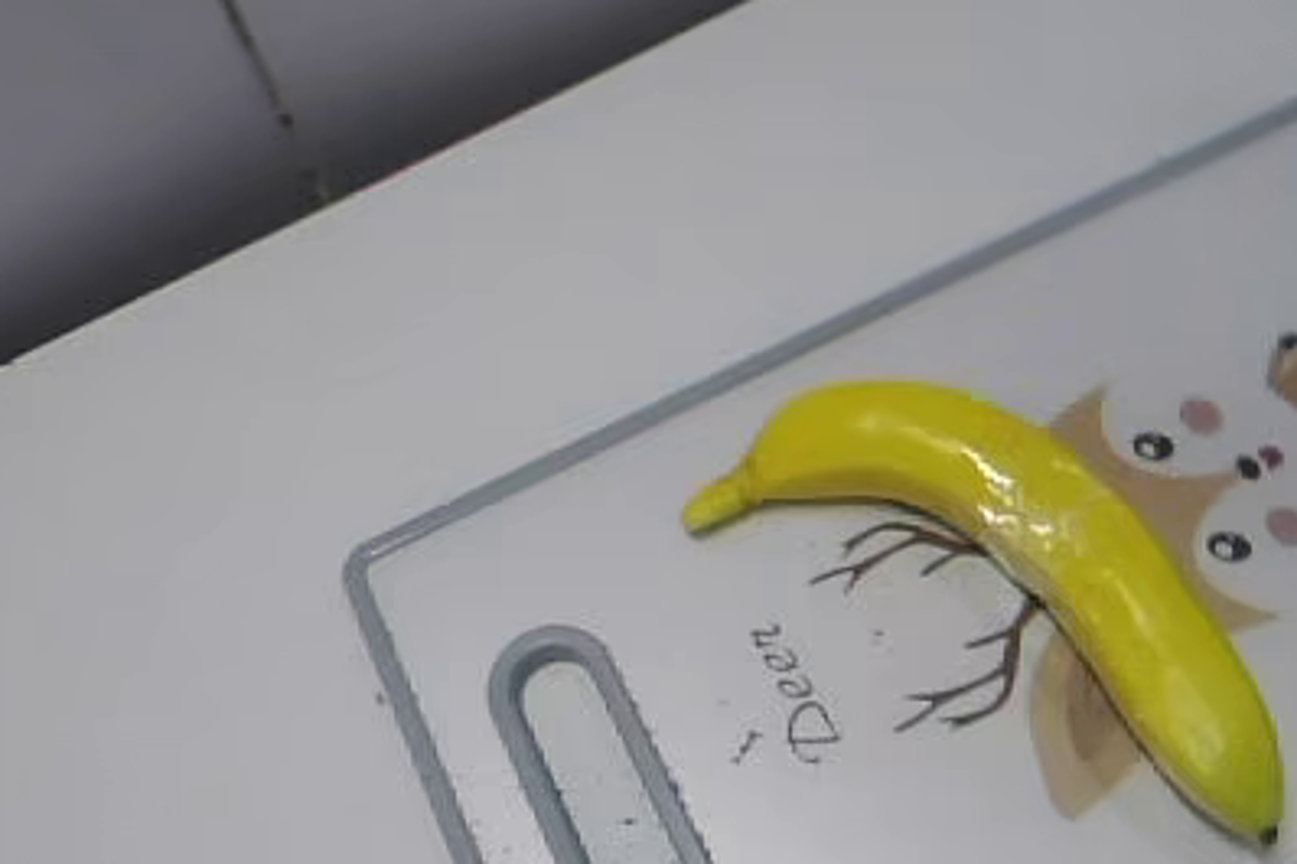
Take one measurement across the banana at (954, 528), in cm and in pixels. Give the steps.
Real span ≈ 15.5 cm
Endpoints: (767, 424), (1262, 700)
Span in pixels = √((1262 - 767)² + (700 - 424)²) = 567 px
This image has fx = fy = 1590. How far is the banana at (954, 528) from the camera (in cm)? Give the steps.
Distance from the camera = focal length · real span / span in pixels = 1590 · 15.5 / 567 = 43.5 cm
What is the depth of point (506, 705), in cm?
48.2
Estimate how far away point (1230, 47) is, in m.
0.520
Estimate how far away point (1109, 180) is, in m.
0.510
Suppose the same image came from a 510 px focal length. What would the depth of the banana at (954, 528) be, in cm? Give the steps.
Distance from the camera = focal length · real span / span in pixels = 510 · 15.5 / 567 = 13.9 cm
